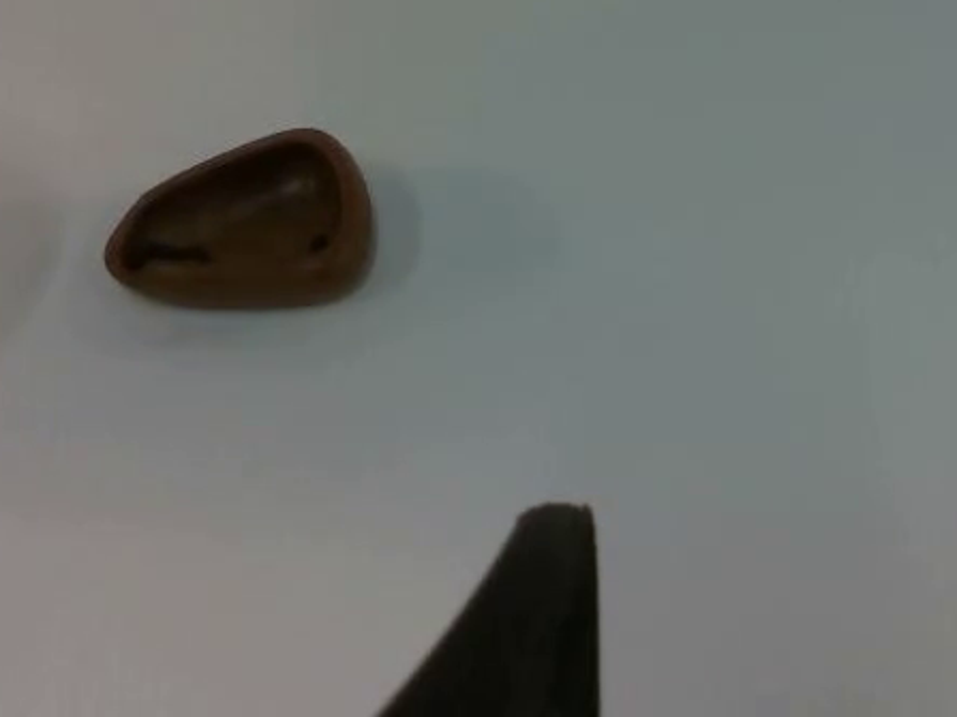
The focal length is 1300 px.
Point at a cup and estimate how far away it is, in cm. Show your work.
Pixel: (240, 225)
Endpoints: (106, 267), (369, 201)
Apparent size = √((369 − 106)² + (267 − 201)²) = 271 px
Physical size ≈ 9.6 cm
Depth = focal length × physical size / apparent size = 1300 × 9.6 / 271 = 46.1 cm
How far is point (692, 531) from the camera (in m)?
0.418
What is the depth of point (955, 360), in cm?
45.9
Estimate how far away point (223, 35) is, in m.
0.578
